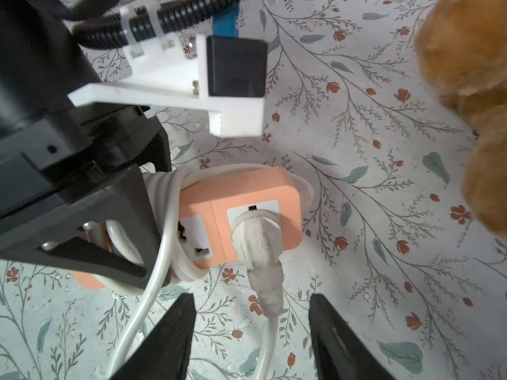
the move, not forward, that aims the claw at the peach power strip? left: 0.022 meters / up: 0.024 meters
